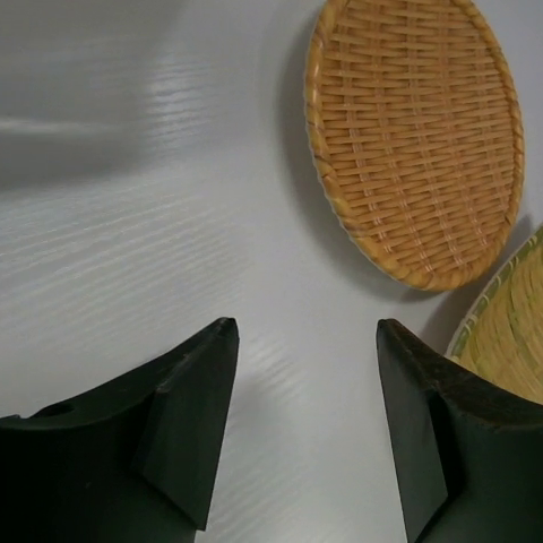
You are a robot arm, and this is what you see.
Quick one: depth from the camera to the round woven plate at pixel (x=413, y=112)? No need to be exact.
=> About 0.25 metres.
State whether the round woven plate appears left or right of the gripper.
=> I'm going with right.
